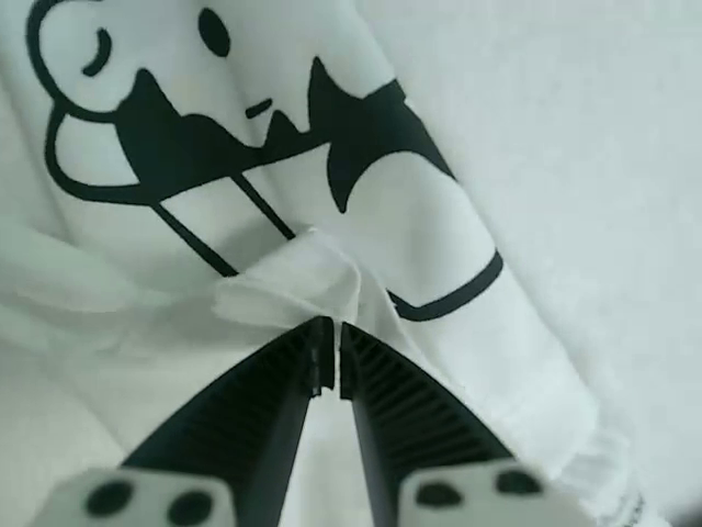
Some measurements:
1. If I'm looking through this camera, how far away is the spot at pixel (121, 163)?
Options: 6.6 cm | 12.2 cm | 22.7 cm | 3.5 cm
12.2 cm
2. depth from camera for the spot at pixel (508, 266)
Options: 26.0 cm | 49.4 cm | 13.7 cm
13.7 cm
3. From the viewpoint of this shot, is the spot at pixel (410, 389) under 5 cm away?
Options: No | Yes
No
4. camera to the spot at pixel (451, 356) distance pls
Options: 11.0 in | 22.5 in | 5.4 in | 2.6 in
5.4 in
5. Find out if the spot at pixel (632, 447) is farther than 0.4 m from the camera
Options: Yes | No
No
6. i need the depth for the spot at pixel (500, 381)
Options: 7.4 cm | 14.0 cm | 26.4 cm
14.0 cm
